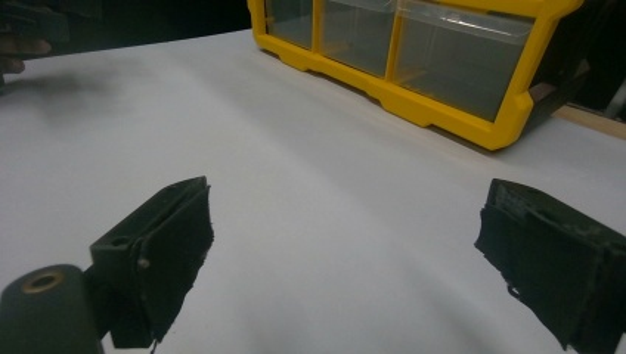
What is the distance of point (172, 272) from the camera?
74 mm

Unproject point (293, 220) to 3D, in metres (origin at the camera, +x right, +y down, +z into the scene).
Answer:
(-0.013, 0.029, 0.211)

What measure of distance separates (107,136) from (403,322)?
0.29 meters

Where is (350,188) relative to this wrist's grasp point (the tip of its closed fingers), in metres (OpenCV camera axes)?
(0.020, 0.002, 0.127)

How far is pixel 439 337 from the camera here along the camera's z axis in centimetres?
15.2

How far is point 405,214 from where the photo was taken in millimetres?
218

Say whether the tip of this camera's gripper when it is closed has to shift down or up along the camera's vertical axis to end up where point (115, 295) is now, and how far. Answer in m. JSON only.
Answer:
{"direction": "down", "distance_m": 0.017}

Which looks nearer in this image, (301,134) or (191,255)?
(191,255)

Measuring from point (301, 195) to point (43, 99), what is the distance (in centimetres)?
32.8

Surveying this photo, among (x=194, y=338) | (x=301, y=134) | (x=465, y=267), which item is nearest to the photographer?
(x=194, y=338)

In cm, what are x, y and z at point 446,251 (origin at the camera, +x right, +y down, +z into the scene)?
(8.1, 4.5, 19.3)

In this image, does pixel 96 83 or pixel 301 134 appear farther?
pixel 96 83

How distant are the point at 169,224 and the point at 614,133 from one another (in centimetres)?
45.5

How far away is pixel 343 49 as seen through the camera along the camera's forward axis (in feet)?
1.23

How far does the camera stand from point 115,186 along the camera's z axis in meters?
0.24

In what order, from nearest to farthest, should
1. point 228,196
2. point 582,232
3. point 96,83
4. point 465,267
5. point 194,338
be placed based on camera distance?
point 582,232, point 194,338, point 465,267, point 228,196, point 96,83

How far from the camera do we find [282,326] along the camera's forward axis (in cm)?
15.5

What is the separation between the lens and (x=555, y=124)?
32.5 cm

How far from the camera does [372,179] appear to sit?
249mm

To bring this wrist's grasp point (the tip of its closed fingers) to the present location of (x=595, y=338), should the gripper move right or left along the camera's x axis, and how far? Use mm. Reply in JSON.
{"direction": "right", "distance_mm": 48}

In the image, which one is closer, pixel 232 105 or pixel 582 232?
pixel 582 232

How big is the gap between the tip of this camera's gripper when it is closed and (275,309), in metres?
0.08

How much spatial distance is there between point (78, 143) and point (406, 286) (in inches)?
11.58

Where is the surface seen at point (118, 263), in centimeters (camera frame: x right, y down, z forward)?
(-3.7, 1.7, 6.1)

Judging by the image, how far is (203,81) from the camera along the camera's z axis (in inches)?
15.71

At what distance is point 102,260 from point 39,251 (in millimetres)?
179

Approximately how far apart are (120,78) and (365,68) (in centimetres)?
30.5
